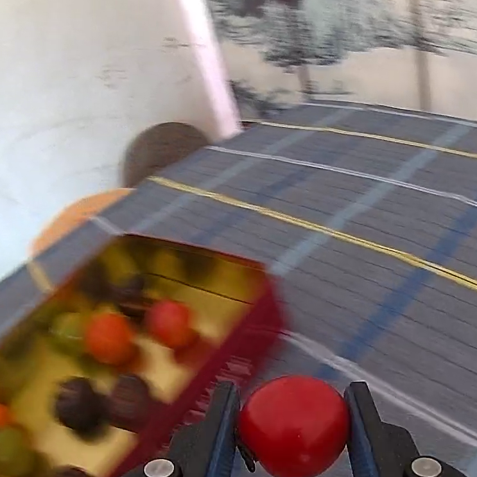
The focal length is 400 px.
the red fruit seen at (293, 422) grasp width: 3.0 cm
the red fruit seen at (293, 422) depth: 10.2 cm
